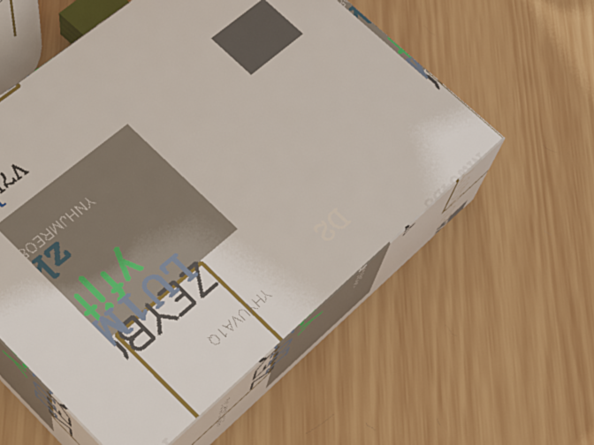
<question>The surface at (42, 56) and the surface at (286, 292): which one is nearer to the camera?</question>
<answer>the surface at (286, 292)</answer>
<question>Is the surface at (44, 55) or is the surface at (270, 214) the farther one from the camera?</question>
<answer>the surface at (44, 55)</answer>
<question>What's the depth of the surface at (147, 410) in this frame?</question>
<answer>48.9 cm</answer>
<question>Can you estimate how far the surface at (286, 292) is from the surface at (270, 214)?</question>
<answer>3.4 cm</answer>
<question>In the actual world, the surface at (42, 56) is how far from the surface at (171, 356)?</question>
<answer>18.9 cm</answer>
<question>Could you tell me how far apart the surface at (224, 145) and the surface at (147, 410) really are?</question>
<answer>11.7 cm</answer>
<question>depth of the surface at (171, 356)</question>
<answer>49.9 cm</answer>
